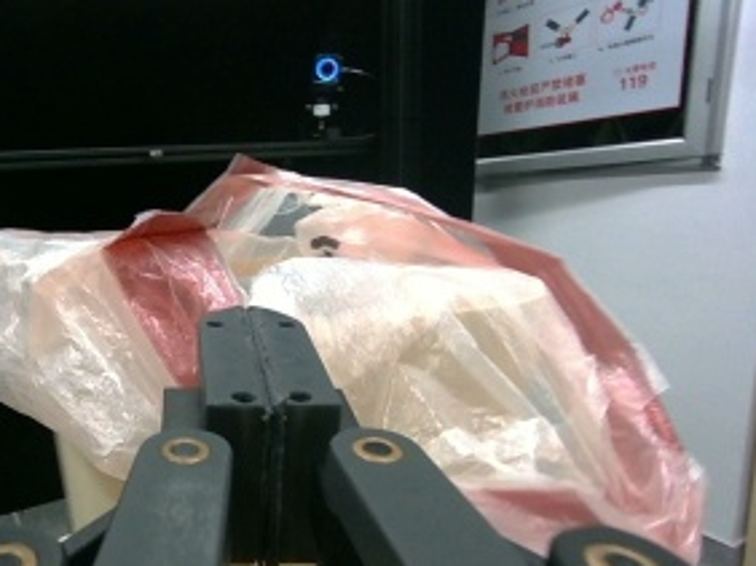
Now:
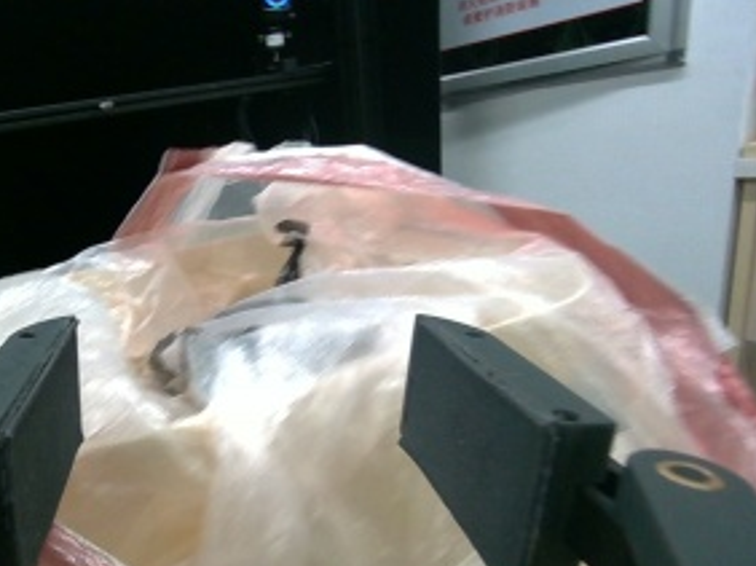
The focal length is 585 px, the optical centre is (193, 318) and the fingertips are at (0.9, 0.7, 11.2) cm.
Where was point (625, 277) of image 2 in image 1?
[592, 322]
